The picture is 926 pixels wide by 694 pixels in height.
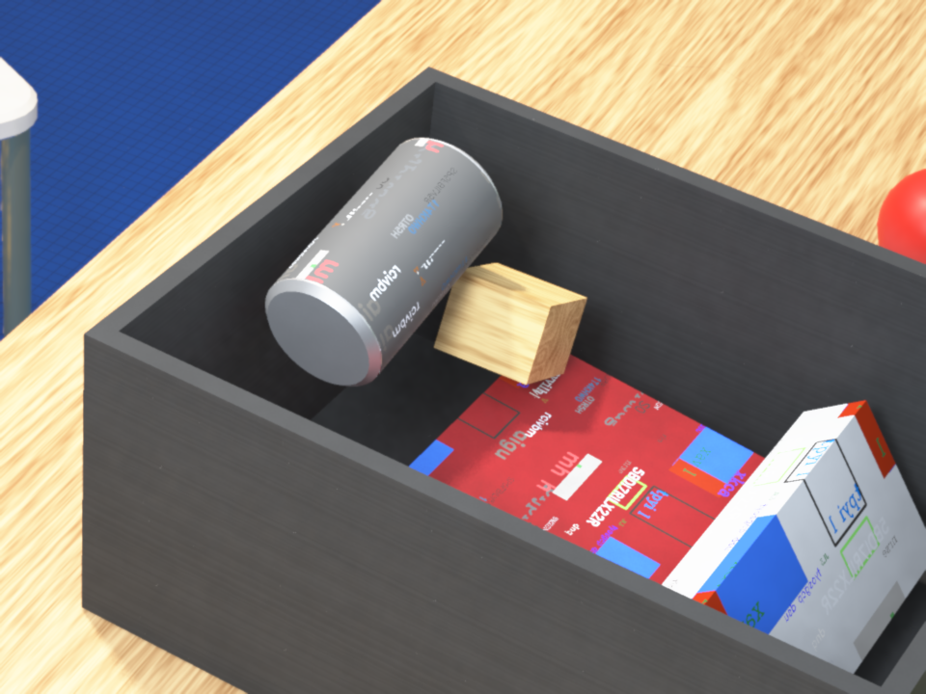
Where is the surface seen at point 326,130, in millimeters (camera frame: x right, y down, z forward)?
(-87, -138, 1599)

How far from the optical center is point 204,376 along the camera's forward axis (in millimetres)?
1114

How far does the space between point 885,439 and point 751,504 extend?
0.118 m

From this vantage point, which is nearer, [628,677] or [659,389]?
[628,677]

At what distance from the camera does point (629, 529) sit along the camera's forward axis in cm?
121.8

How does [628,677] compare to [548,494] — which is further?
[548,494]

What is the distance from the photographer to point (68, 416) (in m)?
1.349

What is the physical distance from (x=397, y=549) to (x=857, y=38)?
0.798 m

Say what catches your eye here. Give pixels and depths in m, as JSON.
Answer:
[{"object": "block", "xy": [510, 323], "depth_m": 1.252}]

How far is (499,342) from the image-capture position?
49.43 inches

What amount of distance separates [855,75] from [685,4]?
137 mm

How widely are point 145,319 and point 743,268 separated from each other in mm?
321

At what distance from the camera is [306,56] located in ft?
11.033

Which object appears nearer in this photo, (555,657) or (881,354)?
(555,657)

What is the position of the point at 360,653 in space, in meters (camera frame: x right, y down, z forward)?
(-0.047, 0.140, 1.139)

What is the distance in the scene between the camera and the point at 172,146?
3159 mm

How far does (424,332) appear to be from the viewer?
1426mm

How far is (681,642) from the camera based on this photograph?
3.377 ft
